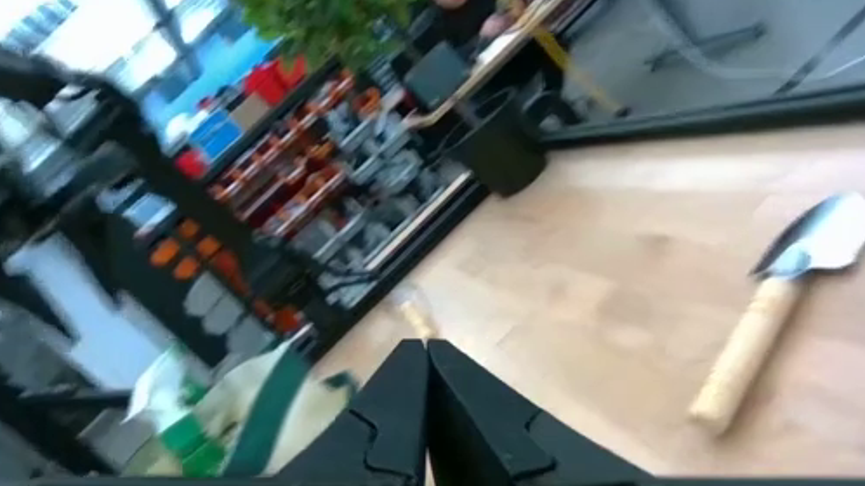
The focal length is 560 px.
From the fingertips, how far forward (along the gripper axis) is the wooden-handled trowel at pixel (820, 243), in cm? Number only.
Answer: 18.8
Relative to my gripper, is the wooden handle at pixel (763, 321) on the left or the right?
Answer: right
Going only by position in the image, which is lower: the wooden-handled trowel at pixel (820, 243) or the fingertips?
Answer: the fingertips
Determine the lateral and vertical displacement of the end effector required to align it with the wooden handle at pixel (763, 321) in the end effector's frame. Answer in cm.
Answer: right by 18.7 and down by 6.7
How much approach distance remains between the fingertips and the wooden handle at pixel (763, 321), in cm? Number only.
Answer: 15.6
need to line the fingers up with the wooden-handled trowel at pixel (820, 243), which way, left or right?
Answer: right
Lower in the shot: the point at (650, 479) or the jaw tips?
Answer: the point at (650, 479)
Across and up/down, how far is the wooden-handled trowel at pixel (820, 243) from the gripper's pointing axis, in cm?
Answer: right by 23.1 and down by 3.6
